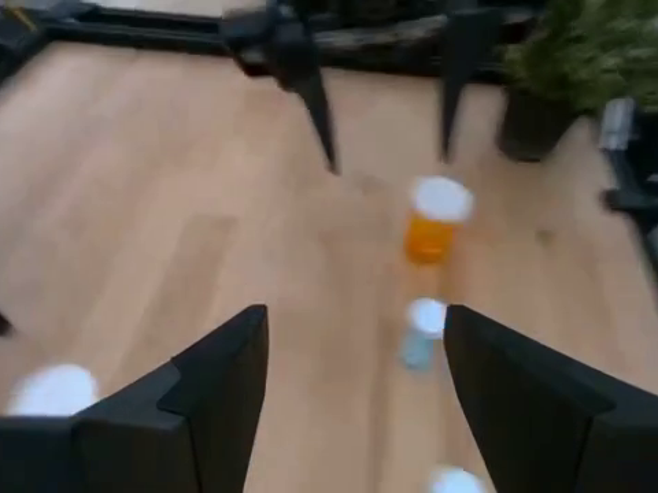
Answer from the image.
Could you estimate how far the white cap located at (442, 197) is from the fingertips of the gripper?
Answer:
26.5 cm
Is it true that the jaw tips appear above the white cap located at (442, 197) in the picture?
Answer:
no
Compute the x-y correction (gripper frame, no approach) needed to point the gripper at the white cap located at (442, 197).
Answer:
9.1 cm to the right; 2.5 cm down
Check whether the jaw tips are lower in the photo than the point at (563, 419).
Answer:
no
